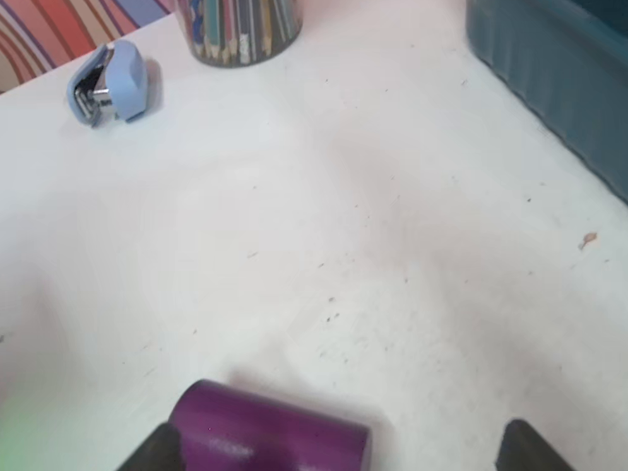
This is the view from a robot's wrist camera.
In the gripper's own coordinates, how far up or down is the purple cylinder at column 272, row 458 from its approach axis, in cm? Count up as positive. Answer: -2.9
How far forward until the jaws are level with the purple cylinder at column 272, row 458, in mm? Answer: 17
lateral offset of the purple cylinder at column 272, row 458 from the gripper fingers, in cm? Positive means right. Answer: -2.0
